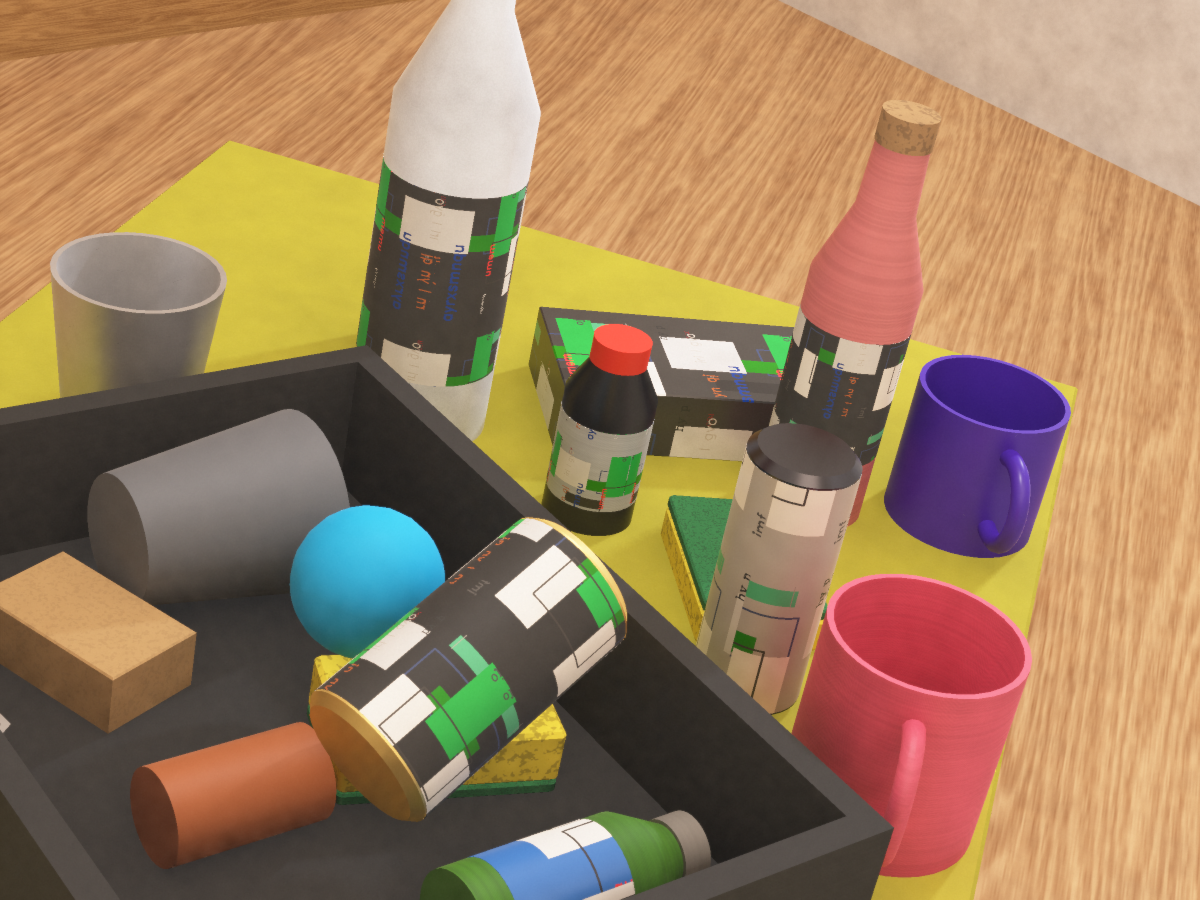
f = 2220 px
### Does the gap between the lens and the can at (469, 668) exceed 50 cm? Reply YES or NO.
YES

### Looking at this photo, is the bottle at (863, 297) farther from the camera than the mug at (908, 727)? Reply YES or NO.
YES

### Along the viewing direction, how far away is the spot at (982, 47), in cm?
about 418.0 cm

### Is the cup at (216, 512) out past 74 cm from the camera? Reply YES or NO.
YES

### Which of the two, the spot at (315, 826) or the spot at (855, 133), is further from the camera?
the spot at (855, 133)

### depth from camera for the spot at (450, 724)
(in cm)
about 85.6 cm

